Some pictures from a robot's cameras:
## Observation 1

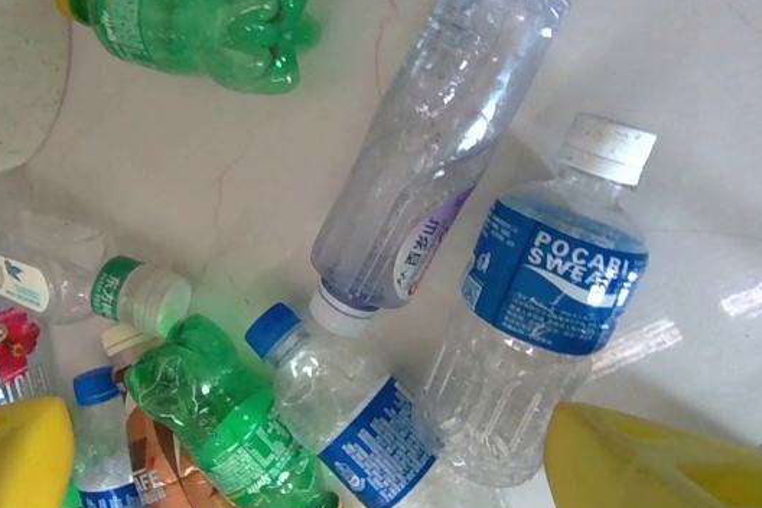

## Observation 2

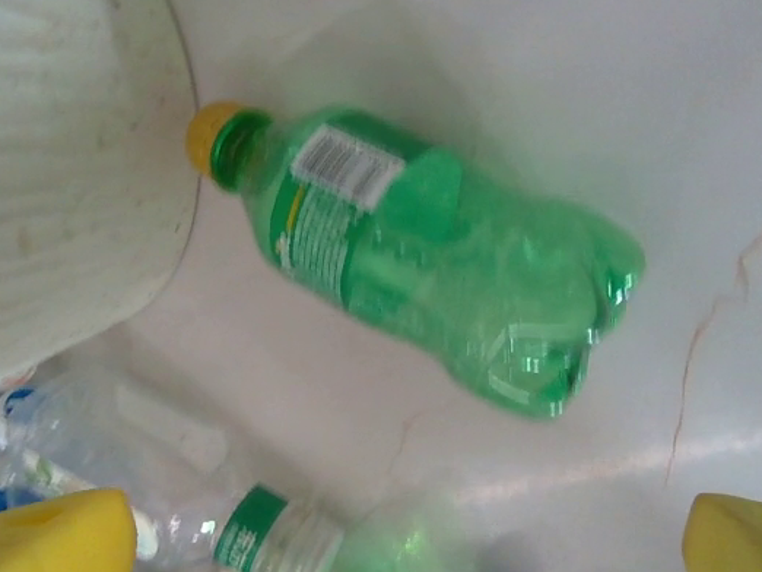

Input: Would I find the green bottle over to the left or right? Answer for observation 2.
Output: Right
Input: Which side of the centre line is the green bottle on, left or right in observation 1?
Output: Left
